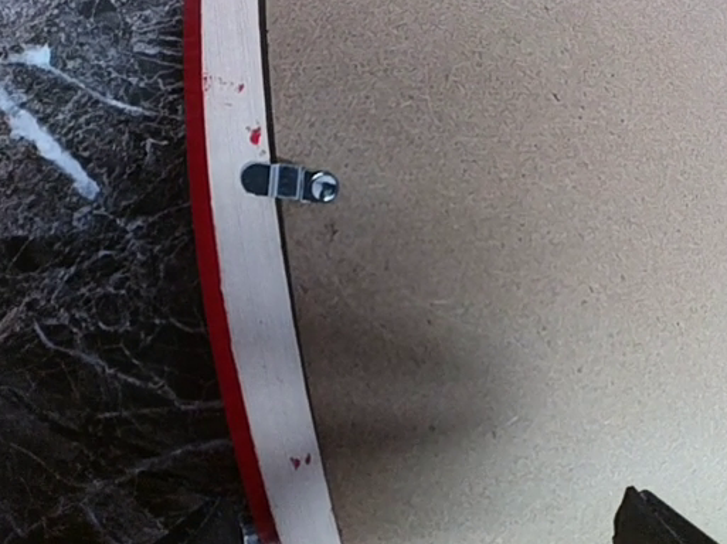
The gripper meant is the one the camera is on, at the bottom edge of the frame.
is the gripper right of the brown backing board @ (574,272)
no

you need to point at the brown backing board @ (574,272) - up or down in your camera picture?
up

How far in front of the tool tip does the brown backing board @ (574,272) sit along the approach axis, ignoring sideways offset?
roughly 7.9 centimeters

